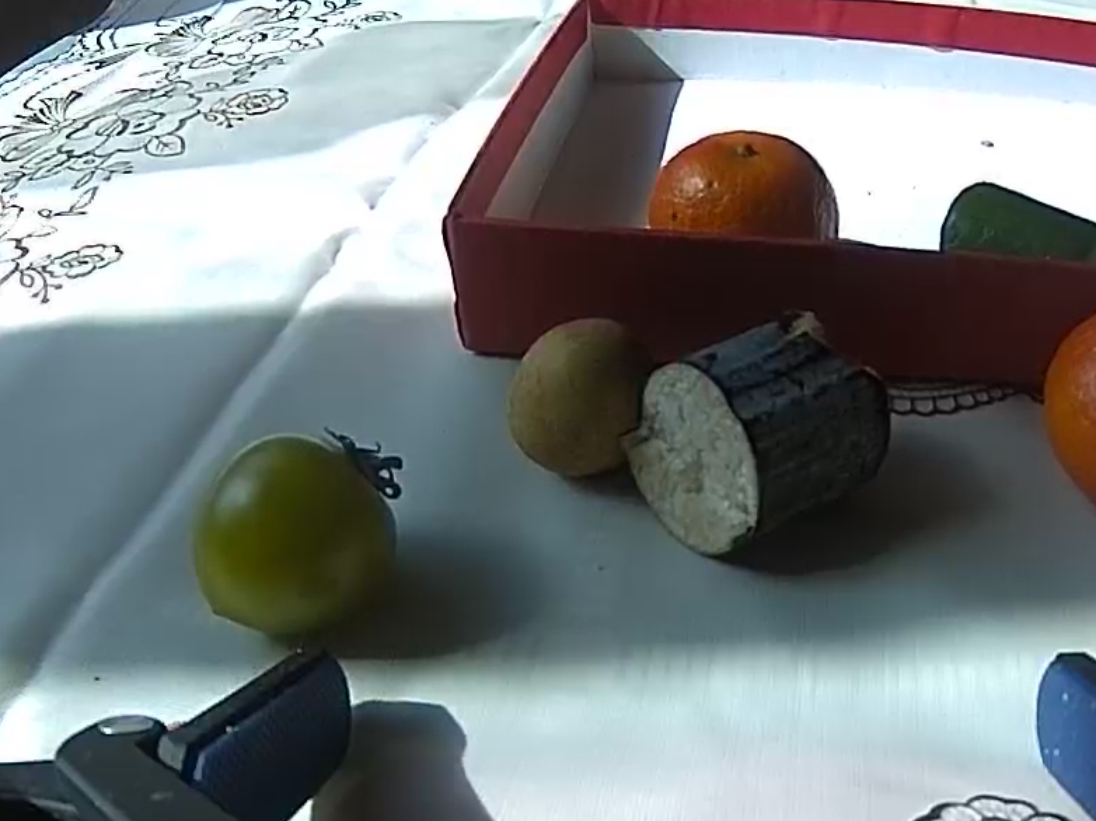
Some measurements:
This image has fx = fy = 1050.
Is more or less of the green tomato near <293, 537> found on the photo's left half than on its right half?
more
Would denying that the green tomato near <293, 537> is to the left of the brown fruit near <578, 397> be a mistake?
yes
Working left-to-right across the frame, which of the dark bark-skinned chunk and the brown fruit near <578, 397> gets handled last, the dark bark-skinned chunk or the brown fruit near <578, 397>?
the dark bark-skinned chunk
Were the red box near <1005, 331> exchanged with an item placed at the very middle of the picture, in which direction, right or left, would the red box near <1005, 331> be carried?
left
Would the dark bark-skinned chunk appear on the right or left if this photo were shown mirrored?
left
